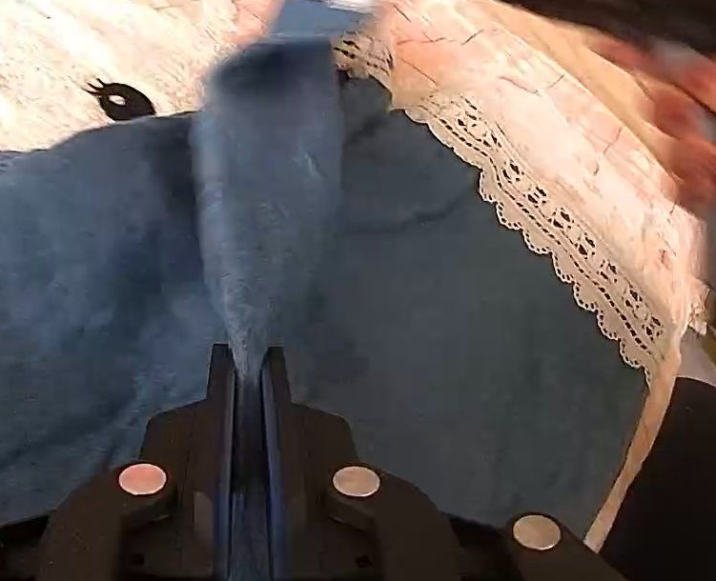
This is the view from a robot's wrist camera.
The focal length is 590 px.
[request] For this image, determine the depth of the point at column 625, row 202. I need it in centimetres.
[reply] 41.3
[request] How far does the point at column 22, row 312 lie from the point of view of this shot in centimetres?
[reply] 12.0
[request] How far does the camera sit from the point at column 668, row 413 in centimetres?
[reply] 30.7
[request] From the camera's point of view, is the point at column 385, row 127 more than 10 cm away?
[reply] Yes.
